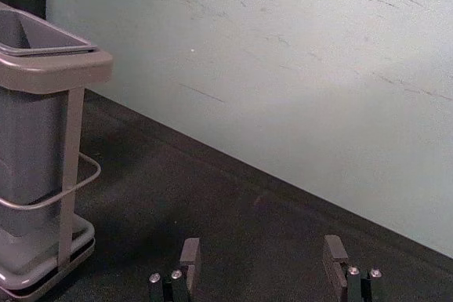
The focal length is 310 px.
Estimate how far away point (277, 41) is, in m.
0.666
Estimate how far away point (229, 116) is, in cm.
76.4
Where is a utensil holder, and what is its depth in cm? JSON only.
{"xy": [69, 72], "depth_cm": 14.5}
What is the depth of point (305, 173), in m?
0.756
